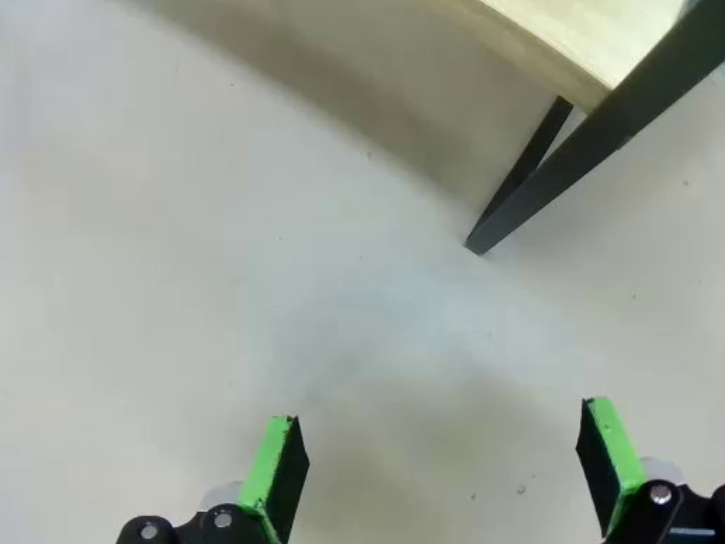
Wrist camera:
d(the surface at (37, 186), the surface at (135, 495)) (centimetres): 17
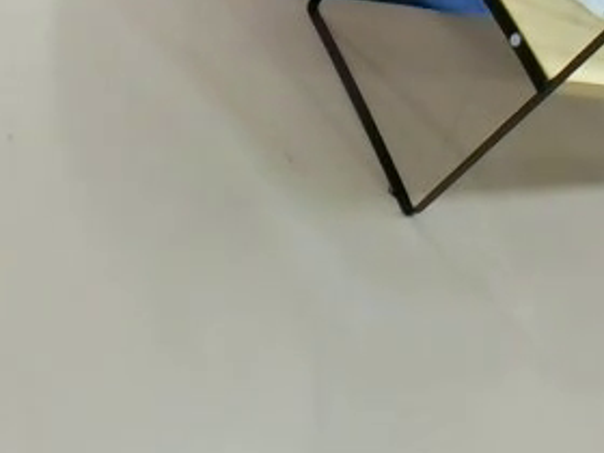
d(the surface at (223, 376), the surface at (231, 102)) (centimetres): 22
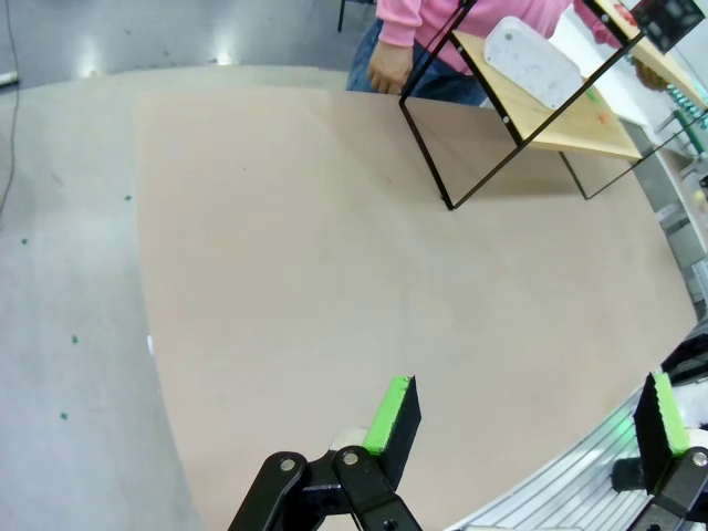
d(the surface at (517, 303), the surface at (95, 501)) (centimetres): 106
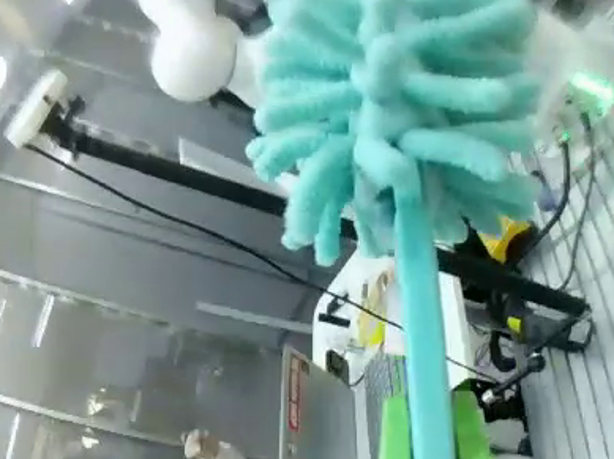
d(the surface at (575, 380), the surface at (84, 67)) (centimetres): 388
